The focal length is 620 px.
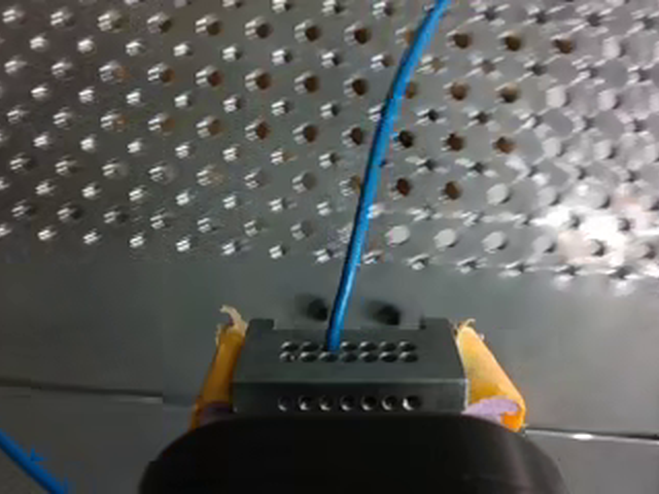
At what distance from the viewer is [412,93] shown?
0.829 ft

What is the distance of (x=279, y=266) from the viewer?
0.864ft

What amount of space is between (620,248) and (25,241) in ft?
0.821

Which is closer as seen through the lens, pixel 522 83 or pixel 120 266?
pixel 522 83

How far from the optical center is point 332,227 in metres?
0.260

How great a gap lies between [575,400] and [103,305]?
0.207 m

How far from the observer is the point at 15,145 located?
10.42 inches

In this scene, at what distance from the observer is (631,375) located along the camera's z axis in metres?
0.258

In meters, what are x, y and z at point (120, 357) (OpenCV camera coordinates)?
(-0.092, 0.048, 0.273)

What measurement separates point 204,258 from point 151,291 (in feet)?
0.091

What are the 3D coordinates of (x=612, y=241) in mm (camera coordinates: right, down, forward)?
(116, -2, 253)

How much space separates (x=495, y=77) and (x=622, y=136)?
56 mm

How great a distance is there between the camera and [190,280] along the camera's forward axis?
0.267 m

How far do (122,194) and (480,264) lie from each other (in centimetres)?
15.3

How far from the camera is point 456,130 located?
0.827 feet

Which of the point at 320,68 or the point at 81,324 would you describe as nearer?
the point at 320,68

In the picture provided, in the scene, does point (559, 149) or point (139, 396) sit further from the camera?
point (139, 396)

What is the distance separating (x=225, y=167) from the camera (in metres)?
0.260

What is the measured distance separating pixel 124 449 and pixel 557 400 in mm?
192

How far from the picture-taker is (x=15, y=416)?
28.0cm

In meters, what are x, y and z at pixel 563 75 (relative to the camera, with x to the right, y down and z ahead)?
(0.092, -0.068, 0.247)
